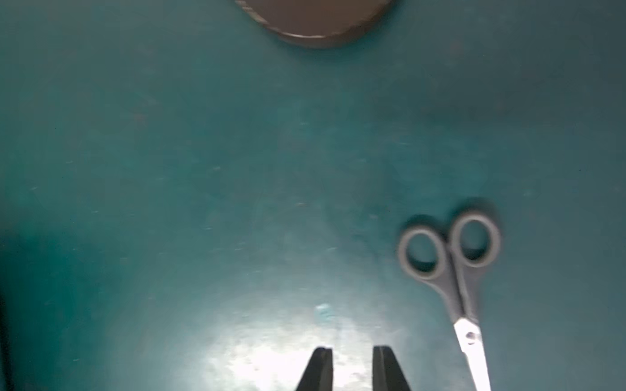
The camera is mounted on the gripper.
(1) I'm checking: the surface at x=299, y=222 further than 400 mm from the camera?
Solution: No.
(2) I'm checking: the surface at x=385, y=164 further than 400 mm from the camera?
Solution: No.
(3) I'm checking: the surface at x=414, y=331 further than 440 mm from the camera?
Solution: No.
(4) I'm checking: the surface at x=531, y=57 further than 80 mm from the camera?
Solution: Yes.
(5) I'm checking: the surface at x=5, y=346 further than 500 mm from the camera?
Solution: No.
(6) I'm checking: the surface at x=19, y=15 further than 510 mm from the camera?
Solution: No.
